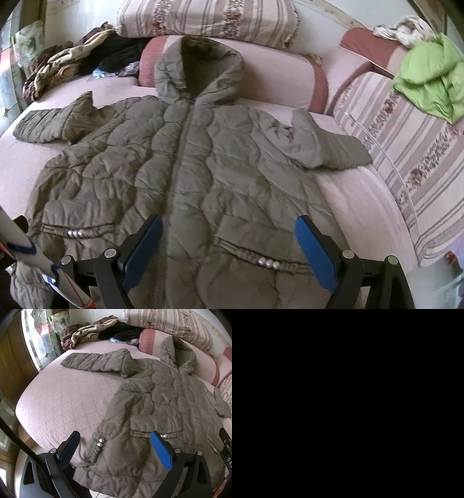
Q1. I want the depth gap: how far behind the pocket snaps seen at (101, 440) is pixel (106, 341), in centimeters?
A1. 42.5

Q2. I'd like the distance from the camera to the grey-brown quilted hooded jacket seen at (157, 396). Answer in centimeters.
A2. 23.6

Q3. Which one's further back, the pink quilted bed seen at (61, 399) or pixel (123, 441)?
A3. pink quilted bed seen at (61, 399)

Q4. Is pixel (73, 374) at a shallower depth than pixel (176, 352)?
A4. Yes.

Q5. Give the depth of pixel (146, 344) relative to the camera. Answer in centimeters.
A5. 52.4

